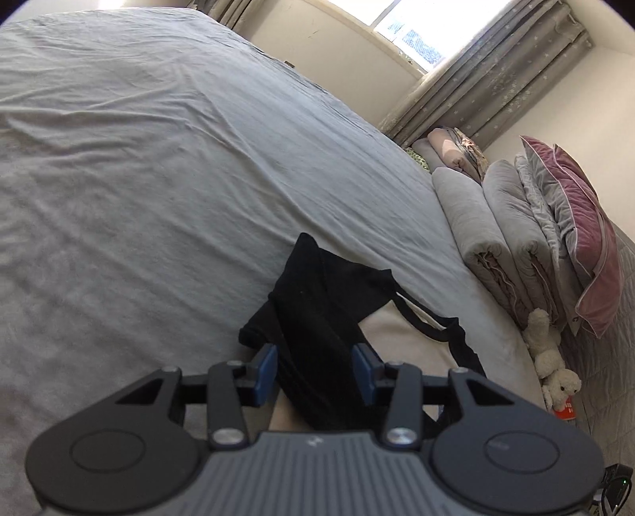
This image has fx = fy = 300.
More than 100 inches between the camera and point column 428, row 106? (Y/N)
N
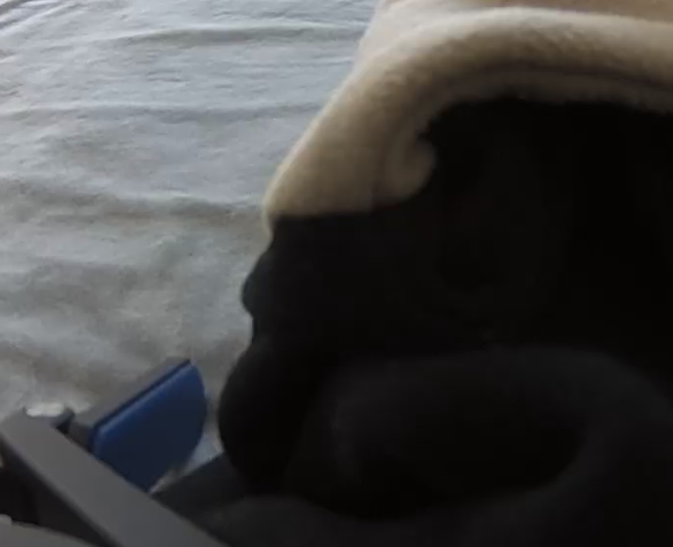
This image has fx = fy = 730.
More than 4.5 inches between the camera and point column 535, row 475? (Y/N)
N
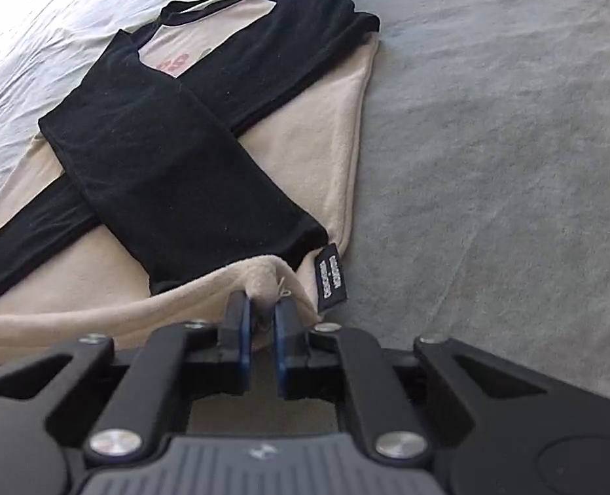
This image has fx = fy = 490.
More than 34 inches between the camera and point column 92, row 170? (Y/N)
N
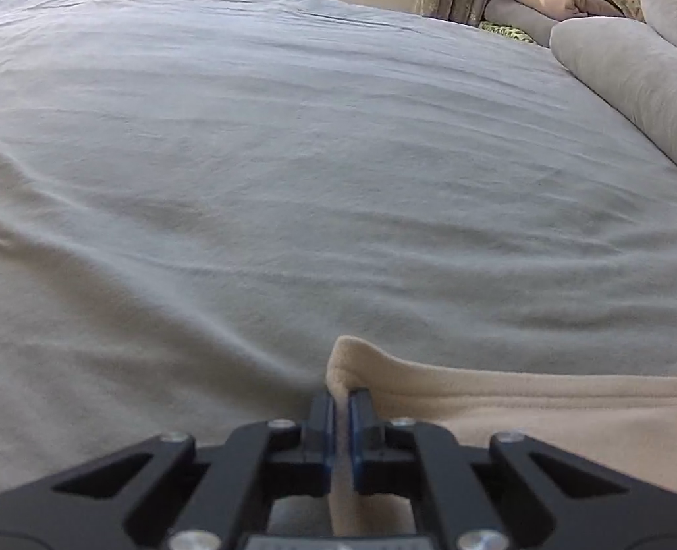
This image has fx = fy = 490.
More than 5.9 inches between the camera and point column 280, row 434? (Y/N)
N
